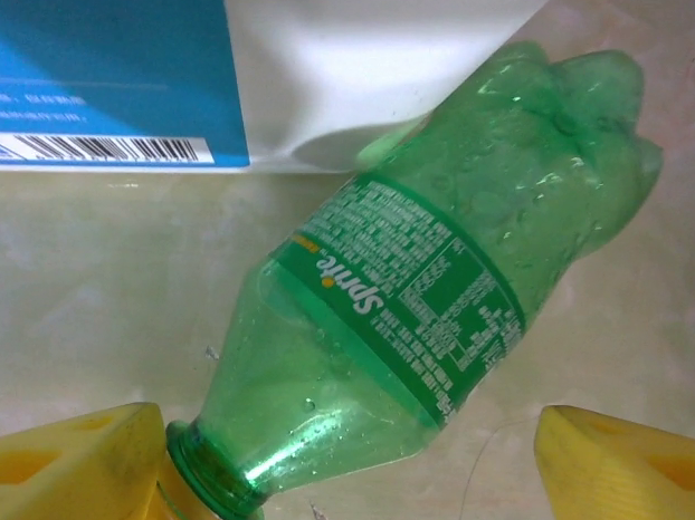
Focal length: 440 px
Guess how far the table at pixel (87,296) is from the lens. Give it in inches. About 5.3 in.
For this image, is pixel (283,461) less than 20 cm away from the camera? Yes.
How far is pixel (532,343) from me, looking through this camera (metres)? About 0.156 m.
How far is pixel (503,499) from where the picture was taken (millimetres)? About 147 mm.
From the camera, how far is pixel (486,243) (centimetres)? About 9.7 cm.
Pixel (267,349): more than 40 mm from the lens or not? Yes.
